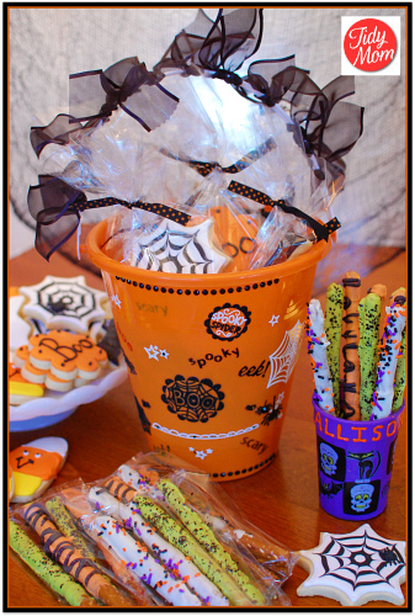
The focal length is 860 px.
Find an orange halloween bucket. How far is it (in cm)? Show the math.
Position in the image: (209, 354)
Opposite edges: (106, 221), (256, 470)
Apparent size = sqrt((256 - 106)^2 + (470 - 221)^2) = 291 px
Actual size: about 23.3 cm
Distance from the camera = focal length * actual size / apparent size = 860 * 23.3 / 291 = 68.9 cm
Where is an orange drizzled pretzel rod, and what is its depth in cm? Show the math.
Position in the image: (209, 518)
Opposite edges: (117, 468), (287, 563)
Apparent size = sqrt((287 - 117)^2 + (563 - 468)^2) = 195 px
Actual size: about 15.0 cm
Distance from the camera = focal length * actual size / apparent size = 860 * 15.0 / 195 = 66.2 cm
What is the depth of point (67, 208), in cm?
69.7
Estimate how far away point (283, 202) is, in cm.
69.6
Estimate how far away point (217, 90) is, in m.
0.708
